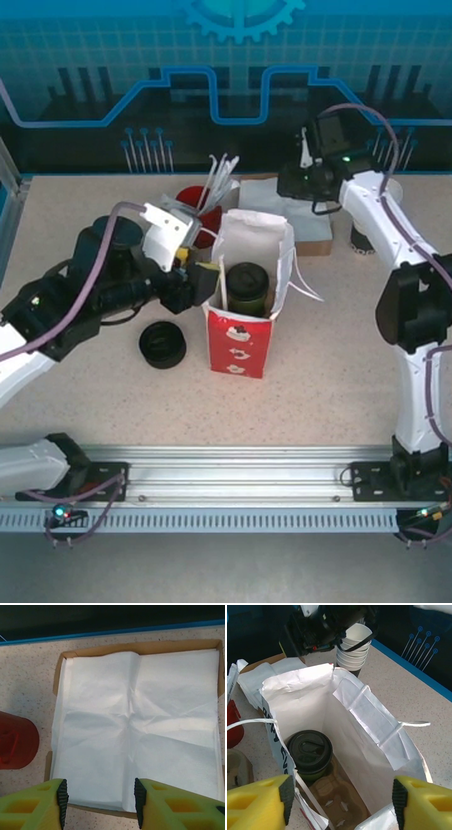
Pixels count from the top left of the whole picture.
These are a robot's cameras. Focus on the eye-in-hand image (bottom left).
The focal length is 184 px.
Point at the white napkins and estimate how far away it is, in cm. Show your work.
Location: (134, 722)
Endpoints: (52, 735), (218, 728)
Span in the image = sqrt((218 - 52)^2 + (735 - 728)^2) = 166 px
Physical span ≈ 20.9 cm
Distance = focal length * physical span / span in the image = 184 * 20.9 / 166 = 23.2 cm
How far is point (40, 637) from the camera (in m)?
0.376
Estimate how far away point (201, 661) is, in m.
0.223
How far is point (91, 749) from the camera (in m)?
0.239
